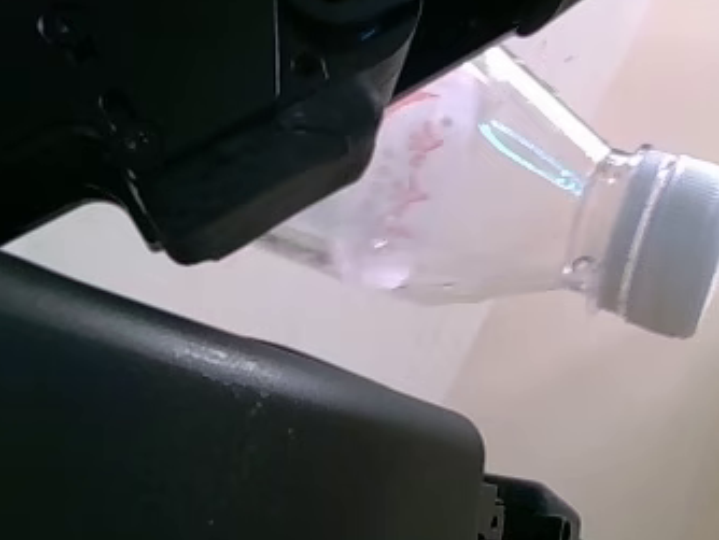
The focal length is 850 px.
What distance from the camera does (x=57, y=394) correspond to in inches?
2.33

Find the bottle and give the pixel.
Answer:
(528, 216)

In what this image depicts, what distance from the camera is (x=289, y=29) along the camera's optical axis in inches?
3.23

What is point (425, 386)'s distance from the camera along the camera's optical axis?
0.598m

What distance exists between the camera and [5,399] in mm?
57

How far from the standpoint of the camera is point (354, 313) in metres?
0.446

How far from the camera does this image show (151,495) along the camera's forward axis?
6.3cm

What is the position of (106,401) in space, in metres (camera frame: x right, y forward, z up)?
(-0.017, 0.061, -0.009)

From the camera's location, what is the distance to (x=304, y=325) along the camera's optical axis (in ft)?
1.310

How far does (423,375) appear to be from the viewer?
1.917 ft
